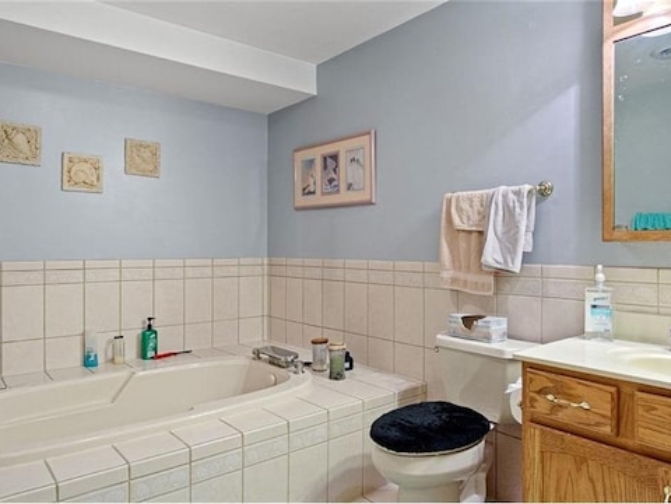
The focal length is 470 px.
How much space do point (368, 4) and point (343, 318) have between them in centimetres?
173

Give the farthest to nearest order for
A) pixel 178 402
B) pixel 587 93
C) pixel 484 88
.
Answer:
1. pixel 178 402
2. pixel 484 88
3. pixel 587 93

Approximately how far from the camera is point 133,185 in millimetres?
2882

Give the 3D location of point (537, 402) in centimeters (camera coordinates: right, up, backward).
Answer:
(61, -45, -144)

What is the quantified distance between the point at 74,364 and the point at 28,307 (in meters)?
0.41

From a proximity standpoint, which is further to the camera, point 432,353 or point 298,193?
point 298,193

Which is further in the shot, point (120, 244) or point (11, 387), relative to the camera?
point (120, 244)

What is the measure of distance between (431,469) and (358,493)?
2.09ft

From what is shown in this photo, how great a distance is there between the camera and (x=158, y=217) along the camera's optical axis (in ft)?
9.79

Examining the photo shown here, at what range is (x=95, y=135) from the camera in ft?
8.98

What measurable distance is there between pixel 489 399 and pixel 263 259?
2041 mm

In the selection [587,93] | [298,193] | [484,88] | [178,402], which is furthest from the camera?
[298,193]

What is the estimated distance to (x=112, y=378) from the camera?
249 cm

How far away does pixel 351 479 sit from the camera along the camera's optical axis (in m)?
2.13

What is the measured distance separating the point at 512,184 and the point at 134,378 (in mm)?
2150

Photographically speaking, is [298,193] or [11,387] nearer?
[11,387]

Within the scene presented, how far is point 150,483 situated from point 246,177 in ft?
7.46

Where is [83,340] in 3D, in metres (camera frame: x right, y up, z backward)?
(-1.46, -0.51, -2.68)

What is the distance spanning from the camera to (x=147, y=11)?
7.61 ft

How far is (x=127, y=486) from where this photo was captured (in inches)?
60.0

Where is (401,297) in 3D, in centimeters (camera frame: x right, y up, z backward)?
(35, -24, -256)

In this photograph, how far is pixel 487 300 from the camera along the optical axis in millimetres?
2173

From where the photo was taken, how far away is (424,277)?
2.44 m
